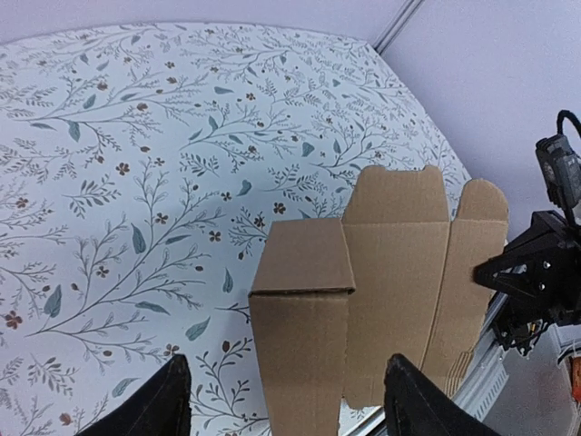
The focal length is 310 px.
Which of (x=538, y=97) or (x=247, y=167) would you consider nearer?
(x=247, y=167)

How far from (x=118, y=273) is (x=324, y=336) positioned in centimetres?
22.5

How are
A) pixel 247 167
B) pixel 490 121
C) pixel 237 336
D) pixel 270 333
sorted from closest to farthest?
pixel 270 333, pixel 237 336, pixel 247 167, pixel 490 121

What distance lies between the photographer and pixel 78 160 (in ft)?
0.995

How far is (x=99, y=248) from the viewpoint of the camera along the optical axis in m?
0.274

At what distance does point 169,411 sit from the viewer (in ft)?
0.235

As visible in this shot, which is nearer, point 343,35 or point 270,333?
point 270,333

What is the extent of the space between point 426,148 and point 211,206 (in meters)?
0.499

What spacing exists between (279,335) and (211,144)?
300 millimetres

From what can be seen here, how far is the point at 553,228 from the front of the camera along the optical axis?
7.69 inches

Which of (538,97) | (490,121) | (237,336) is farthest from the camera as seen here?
(490,121)

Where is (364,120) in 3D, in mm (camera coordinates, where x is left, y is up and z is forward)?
(-147, 179, 567)

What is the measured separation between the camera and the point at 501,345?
0.446m

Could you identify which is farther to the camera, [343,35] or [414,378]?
[343,35]

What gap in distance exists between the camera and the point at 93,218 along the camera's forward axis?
0.284 m

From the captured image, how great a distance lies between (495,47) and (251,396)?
33.50 inches

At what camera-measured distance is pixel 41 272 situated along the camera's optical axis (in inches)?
9.27

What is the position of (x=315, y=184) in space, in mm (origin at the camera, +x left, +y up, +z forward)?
(-38, 40, 433)

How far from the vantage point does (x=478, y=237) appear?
0.697ft

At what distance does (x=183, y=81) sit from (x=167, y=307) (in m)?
0.332

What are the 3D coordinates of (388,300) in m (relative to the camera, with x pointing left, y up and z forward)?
(-0.084, -0.072, 0.242)

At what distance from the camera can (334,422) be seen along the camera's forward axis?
0.169 meters

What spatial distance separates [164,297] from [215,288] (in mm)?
54
